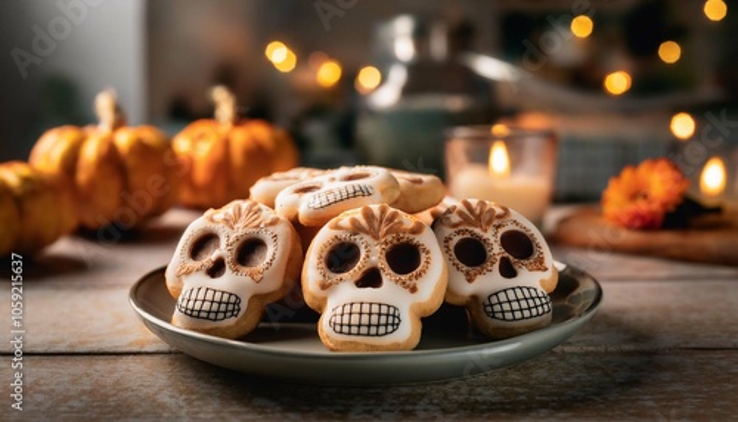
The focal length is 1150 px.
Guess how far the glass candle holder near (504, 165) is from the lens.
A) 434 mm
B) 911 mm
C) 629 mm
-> B
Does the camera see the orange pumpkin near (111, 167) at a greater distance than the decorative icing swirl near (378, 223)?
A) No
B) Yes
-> B
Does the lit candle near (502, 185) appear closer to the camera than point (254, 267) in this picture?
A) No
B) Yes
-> A
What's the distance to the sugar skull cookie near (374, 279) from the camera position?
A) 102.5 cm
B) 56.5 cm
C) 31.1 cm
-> B
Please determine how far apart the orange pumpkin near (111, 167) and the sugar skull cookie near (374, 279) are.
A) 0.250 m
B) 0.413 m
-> B
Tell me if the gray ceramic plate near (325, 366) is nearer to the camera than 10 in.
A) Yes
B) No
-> B
